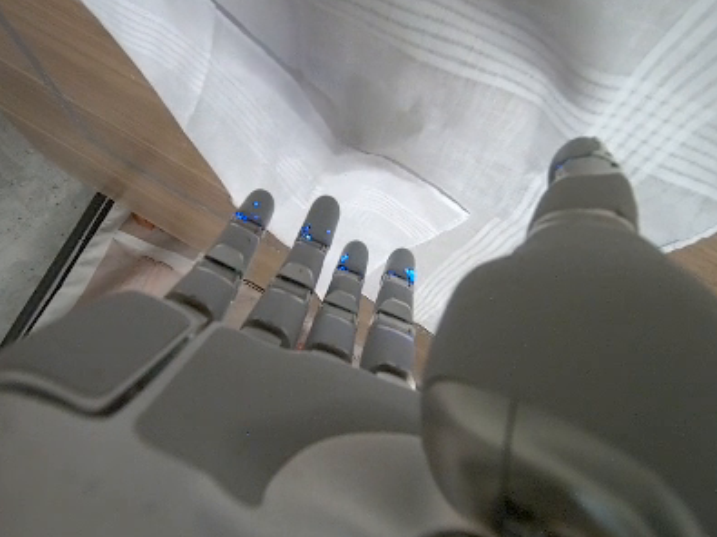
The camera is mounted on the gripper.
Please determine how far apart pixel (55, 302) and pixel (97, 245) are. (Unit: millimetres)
108 mm
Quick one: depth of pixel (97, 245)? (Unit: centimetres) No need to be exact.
68 cm
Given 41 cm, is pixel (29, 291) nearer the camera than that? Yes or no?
no
